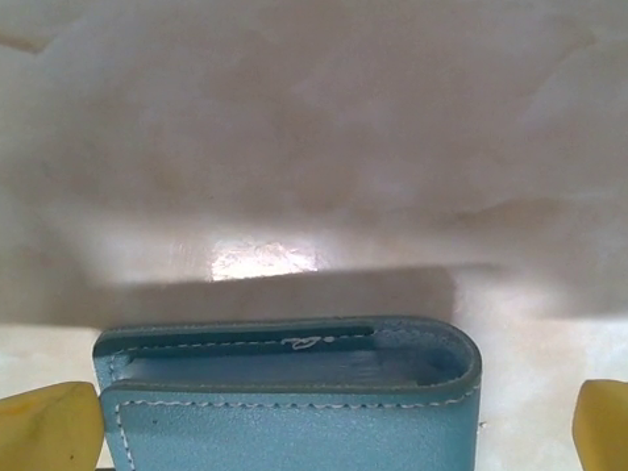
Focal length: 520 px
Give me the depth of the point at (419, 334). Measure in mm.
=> Roughly 106 millimeters.
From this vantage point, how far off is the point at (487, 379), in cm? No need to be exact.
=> Roughly 11 centimeters.
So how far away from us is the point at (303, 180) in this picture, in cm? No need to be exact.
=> Roughly 10 centimeters.
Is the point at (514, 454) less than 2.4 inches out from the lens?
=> No.
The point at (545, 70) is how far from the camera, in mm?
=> Roughly 87 millimeters.
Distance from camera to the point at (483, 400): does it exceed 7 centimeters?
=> Yes.
